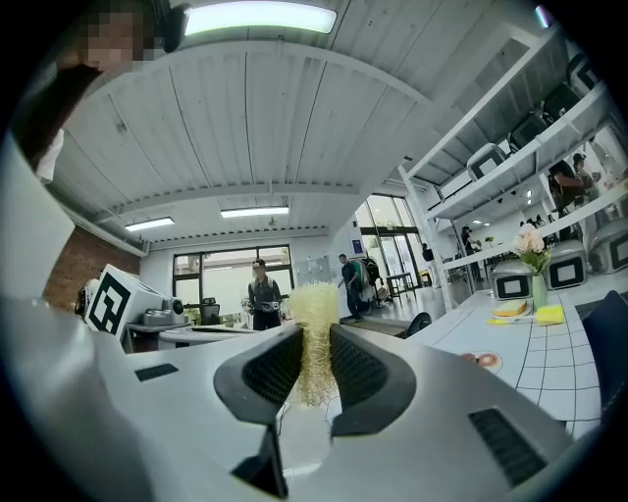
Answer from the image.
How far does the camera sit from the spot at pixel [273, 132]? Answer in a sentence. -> From the viewpoint of this photo, the spot at pixel [273, 132] is 1.50 m away.
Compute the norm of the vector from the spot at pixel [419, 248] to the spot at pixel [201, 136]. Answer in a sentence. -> distance from the spot at pixel [419, 248] to the spot at pixel [201, 136] is roughly 7.67 m
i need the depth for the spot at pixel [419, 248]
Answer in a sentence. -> From the lens, the spot at pixel [419, 248] is about 5.88 m away.
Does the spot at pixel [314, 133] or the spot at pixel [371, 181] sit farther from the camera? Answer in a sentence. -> Between the spot at pixel [314, 133] and the spot at pixel [371, 181], the one lying at greater depth is the spot at pixel [371, 181].
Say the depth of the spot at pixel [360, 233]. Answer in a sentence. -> The estimated depth of the spot at pixel [360, 233] from the camera is 4.88 m.
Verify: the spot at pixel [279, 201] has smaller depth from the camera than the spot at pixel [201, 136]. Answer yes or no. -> no
